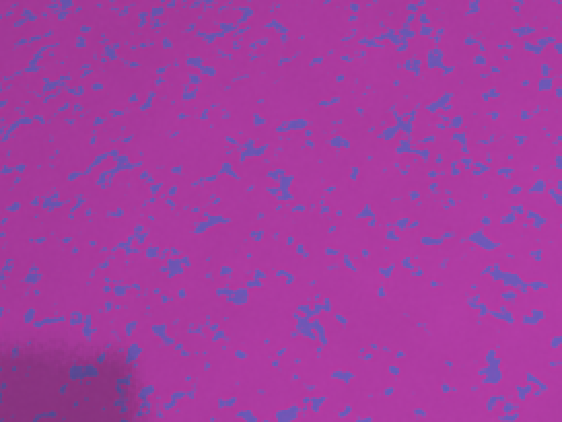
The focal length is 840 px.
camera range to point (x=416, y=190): 36.1 centimetres
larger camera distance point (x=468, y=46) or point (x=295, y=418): point (x=468, y=46)
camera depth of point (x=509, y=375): 29.2 centimetres
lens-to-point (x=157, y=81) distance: 45.2 centimetres
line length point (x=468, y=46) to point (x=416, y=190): 9.3 centimetres
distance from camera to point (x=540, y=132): 36.4 centimetres
